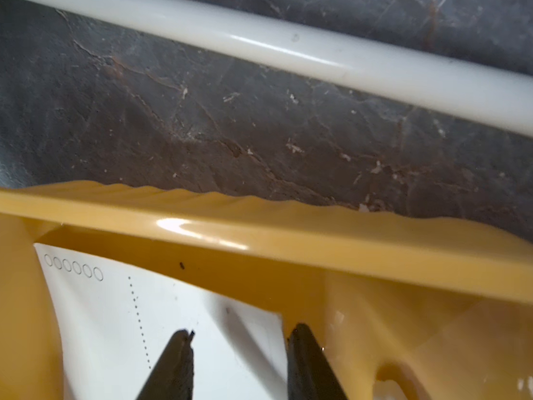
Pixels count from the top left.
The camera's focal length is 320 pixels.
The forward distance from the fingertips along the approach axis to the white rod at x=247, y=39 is 4.5 centimetres.
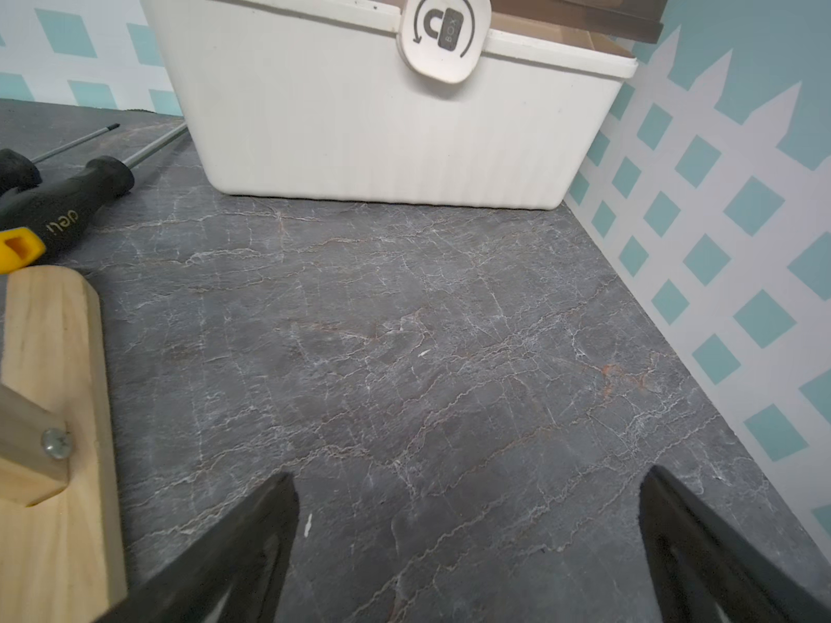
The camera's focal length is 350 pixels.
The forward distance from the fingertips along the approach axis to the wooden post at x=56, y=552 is 0.7 centimetres.
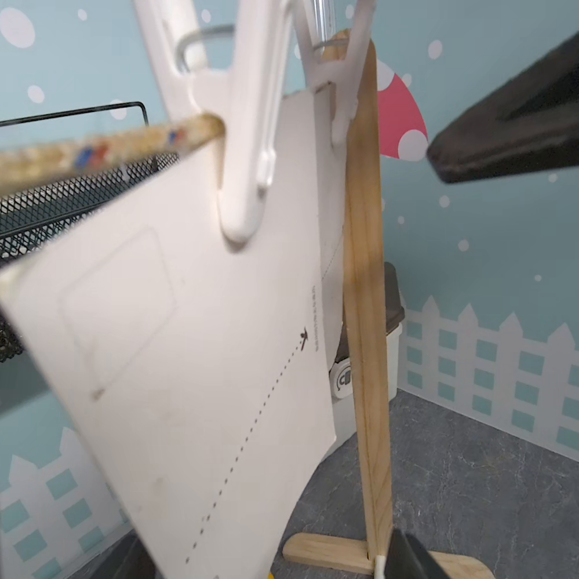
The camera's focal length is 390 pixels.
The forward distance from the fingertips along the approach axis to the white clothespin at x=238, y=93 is 2.3 centimetres.
